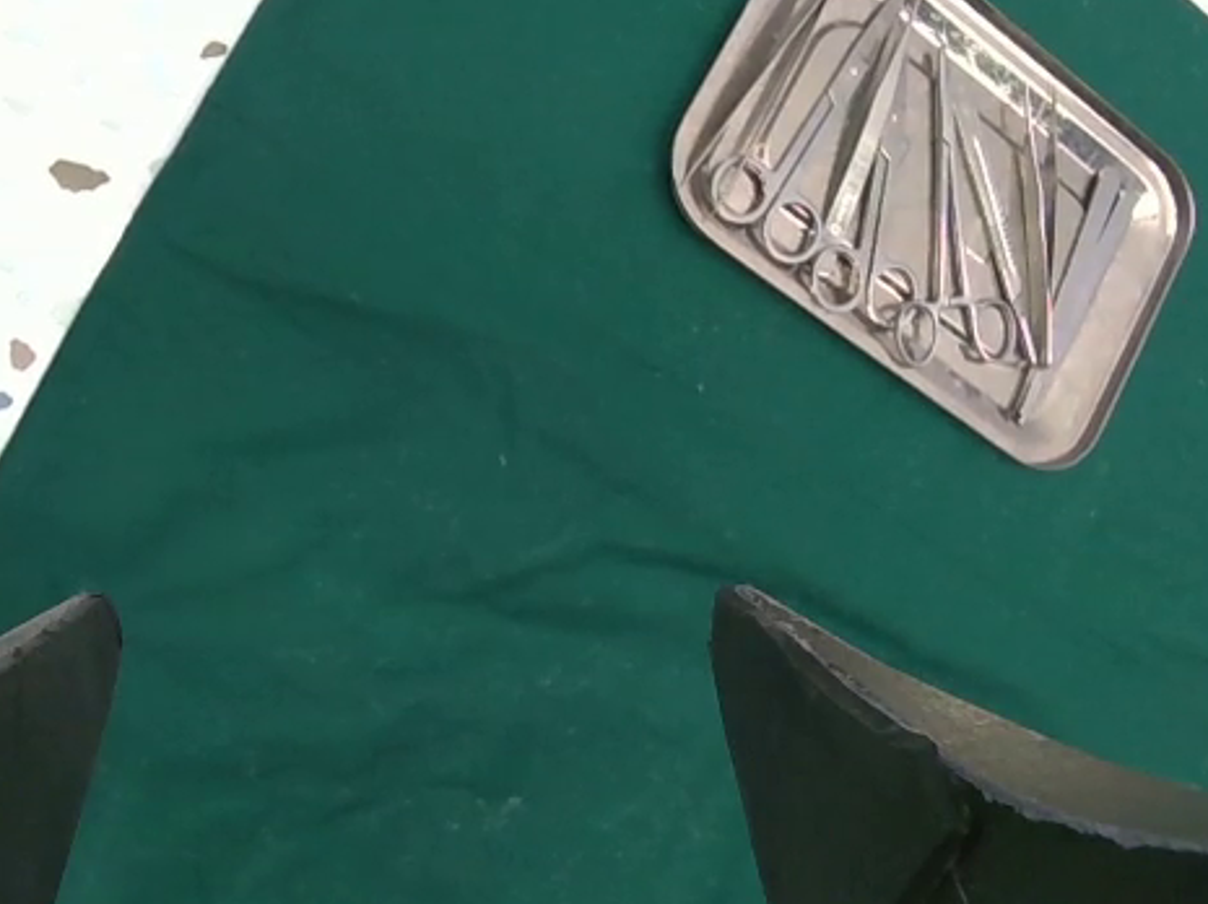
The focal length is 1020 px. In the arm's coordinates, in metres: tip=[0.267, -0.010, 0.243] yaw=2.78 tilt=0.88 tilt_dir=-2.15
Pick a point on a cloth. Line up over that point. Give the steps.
Cloth: pixel (411, 429)
Where the gripper would land: (279, 509)
Gap right in the picture ≈ 0.048 m
Gap up in the picture ≈ 0.030 m
Picture right, in the arm's axes = (cos(yaw), sin(yaw)) = (cos(2.78), sin(2.78)) = (-0.935, 0.354)
Picture up, in the arm's axes = (-sin(yaw), cos(yaw)) = (-0.354, -0.935)
Move = gap right · picture right + gap up · picture up = 0.048 · (-0.935, 0.354) + 0.030 · (-0.354, -0.935) = (-0.056, -0.011) m
Target = tip + move = (0.267, -0.010) + (-0.056, -0.011) = (0.211, -0.021) m
Length of the move = √((-0.056)² + (-0.011)²) = 0.057 m
Lined up before moving (within 0.02 m)? 0.057 ≥ 0.02, so no
